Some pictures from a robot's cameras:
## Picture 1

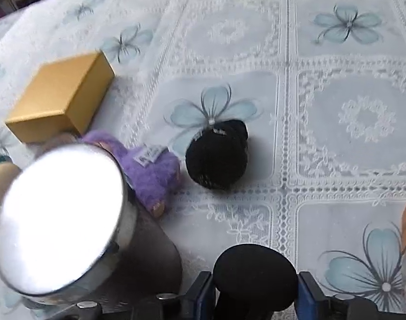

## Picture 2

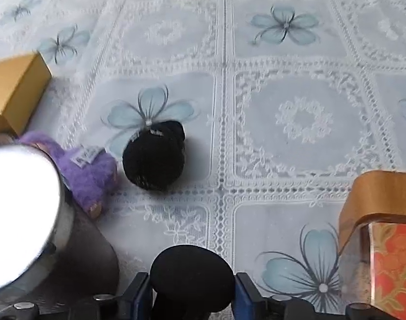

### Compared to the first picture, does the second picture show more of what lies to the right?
yes

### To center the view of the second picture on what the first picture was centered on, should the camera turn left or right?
left

